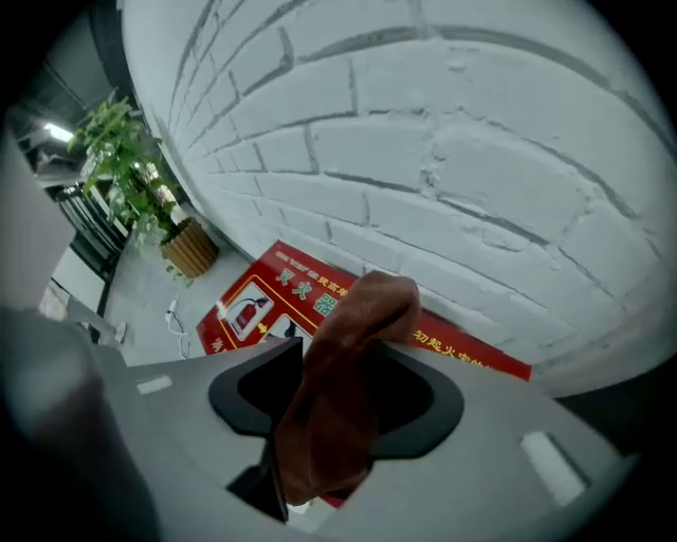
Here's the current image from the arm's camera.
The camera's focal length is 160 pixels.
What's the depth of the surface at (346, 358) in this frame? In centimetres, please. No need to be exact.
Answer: 9
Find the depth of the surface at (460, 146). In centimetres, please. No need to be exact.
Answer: 8
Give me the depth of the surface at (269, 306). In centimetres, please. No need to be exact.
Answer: 17
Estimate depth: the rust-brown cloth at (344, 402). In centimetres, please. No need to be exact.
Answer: 8
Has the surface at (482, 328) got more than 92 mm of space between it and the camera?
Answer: yes
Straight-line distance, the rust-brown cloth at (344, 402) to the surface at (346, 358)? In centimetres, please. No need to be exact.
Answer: 3
